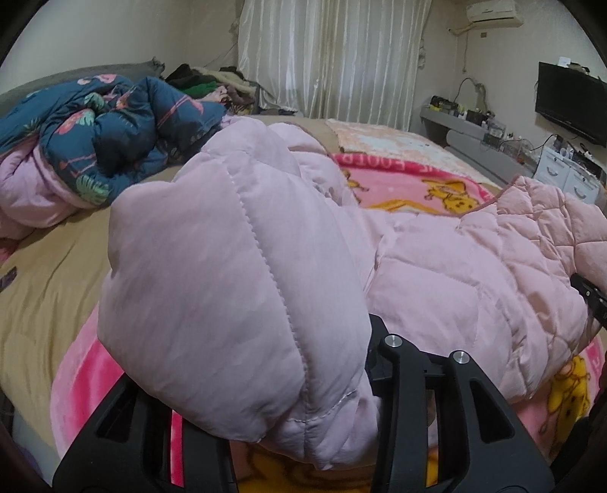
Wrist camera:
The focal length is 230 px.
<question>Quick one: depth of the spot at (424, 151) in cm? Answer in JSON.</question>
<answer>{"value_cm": 104.5}</answer>
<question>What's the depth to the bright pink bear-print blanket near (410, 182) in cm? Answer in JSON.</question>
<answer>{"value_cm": 60.7}</answer>
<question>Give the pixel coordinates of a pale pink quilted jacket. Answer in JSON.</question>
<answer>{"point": [455, 273]}</answer>
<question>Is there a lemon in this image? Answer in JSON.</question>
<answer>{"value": false}</answer>
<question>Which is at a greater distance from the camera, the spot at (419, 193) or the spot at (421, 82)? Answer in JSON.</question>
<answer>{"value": "spot at (421, 82)"}</answer>
